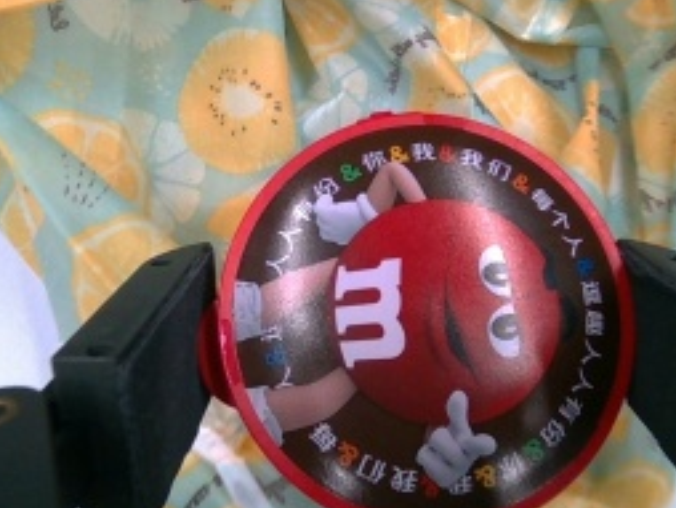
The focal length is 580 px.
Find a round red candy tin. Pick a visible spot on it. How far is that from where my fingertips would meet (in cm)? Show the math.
Where the fingertips would meet: pixel (409, 270), depth ≈ 11.2 cm
Round red candy tin: pixel (424, 296), depth ≈ 8.6 cm
Forward = object depth - fingertip depth = 8.6 - 11.2 = -2.6 cm
Right of the fingertips ≈ 0.0 cm
Down from the fingertips ≈ 0.2 cm
Total distance = √(forward² + right² + down²) = √((-2.6)² + 0.0² + 0.2²) = 2.6 cm
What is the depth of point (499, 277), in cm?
8.7
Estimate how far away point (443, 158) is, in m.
0.09
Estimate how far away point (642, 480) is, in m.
0.15
